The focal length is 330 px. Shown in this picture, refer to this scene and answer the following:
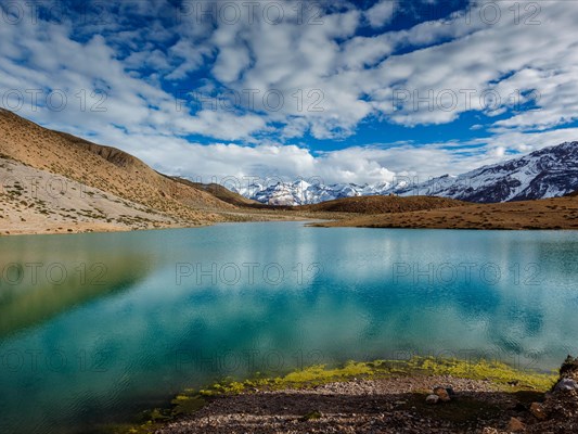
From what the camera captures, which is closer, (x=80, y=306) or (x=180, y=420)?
(x=180, y=420)

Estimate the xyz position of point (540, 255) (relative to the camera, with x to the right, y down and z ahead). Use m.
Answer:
(33.47, 5.18, 44.93)

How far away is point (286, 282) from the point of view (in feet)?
100

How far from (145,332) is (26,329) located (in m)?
6.54

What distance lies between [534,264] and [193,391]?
4127cm

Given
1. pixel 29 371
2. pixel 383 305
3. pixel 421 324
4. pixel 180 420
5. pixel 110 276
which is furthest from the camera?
pixel 110 276

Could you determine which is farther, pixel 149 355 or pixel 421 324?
pixel 421 324

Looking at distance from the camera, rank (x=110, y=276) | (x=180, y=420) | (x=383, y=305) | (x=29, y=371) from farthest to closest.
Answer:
(x=110, y=276), (x=383, y=305), (x=29, y=371), (x=180, y=420)

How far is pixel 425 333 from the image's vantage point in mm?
18680

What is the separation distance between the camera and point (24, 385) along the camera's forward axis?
12.4 m

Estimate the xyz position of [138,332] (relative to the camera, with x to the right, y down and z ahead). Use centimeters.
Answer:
(-842, 647, 1833)

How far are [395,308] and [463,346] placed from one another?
5.89m

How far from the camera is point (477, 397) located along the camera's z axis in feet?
38.8

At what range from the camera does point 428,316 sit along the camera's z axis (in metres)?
21.5

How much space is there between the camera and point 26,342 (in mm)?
16379

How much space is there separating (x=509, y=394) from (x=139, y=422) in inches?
506

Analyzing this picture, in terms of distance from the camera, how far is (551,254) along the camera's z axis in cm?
4540

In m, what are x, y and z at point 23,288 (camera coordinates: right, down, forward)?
(-21.27, 5.71, 26.08)

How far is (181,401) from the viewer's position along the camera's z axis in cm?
1189

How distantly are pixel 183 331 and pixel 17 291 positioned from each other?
16390 millimetres

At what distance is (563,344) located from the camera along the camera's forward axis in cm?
1732

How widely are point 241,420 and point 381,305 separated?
15.4 meters

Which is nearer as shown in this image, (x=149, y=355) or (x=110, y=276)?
(x=149, y=355)
